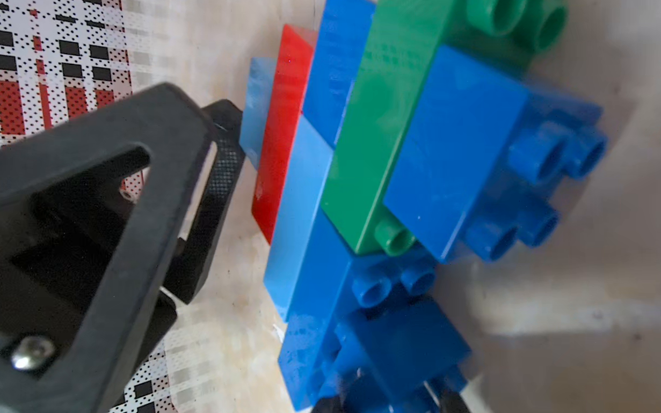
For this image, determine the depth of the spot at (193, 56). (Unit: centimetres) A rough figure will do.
31 cm
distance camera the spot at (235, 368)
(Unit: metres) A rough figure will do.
0.28 m
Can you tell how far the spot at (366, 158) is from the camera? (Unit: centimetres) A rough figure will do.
8 cm
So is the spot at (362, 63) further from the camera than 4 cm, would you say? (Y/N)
Y
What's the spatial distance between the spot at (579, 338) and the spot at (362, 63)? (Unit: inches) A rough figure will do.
3 in
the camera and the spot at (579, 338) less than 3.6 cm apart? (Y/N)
N
